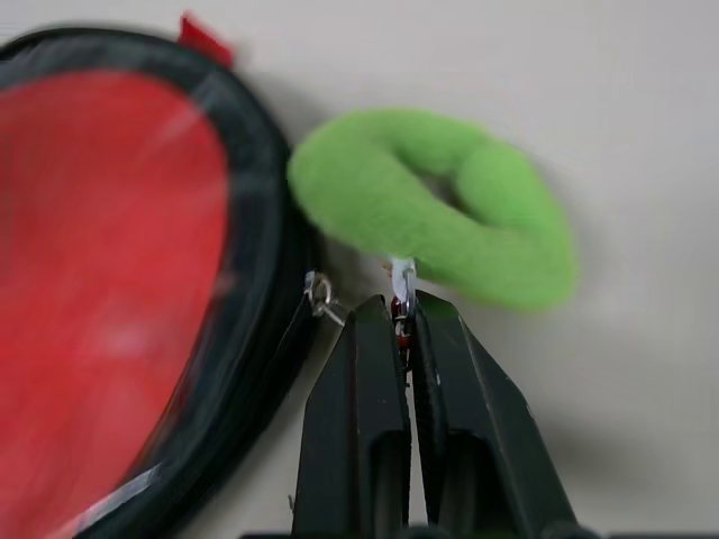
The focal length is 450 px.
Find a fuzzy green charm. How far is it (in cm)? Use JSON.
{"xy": [506, 252], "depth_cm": 10.4}
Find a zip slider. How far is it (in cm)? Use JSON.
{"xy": [318, 286], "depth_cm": 11.9}
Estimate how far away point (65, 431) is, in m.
0.12
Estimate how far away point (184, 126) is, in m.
0.14
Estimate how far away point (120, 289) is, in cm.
13.3
